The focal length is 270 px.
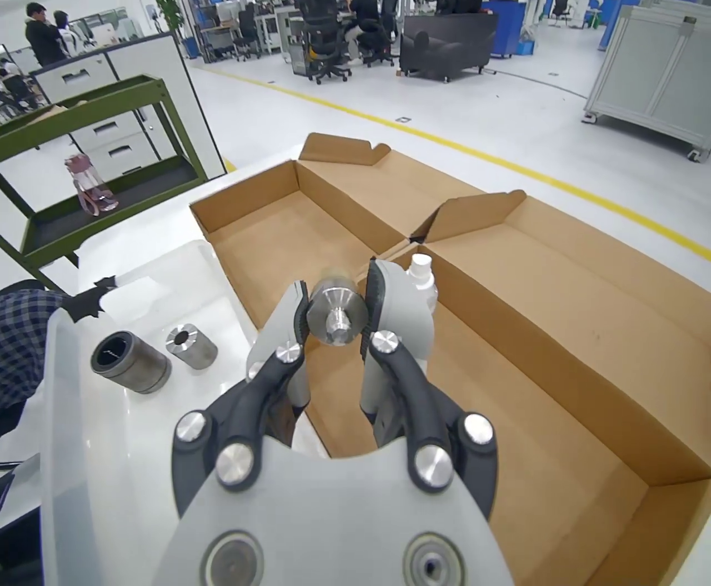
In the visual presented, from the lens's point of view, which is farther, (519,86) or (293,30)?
(293,30)

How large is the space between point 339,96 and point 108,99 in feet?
9.724

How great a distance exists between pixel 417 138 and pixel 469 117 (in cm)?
66.3

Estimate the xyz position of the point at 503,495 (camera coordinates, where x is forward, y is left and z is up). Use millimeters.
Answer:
(217, -141, -188)

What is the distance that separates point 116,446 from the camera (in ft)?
0.933

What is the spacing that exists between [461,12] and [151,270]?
13.939ft

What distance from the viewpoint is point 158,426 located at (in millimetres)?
296

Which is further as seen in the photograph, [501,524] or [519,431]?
[519,431]

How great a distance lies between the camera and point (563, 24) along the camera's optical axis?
15.520 ft

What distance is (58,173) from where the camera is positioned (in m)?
2.344

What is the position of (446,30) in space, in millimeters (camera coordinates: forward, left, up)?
(2742, -1149, 2797)

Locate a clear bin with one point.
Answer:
(66,388)

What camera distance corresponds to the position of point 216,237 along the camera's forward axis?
1.618 ft

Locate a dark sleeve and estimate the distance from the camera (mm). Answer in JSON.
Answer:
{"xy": [130, 364], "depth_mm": 281}

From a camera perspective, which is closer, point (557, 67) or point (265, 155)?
point (265, 155)

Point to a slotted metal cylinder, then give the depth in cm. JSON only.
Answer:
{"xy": [189, 347], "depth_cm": 29.8}

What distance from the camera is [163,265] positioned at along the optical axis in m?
0.330

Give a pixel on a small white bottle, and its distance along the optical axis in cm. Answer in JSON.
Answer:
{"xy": [421, 271], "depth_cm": 22.1}

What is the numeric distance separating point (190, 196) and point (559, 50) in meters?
6.399

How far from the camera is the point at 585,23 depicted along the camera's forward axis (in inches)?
177.21

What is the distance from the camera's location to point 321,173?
0.476 m
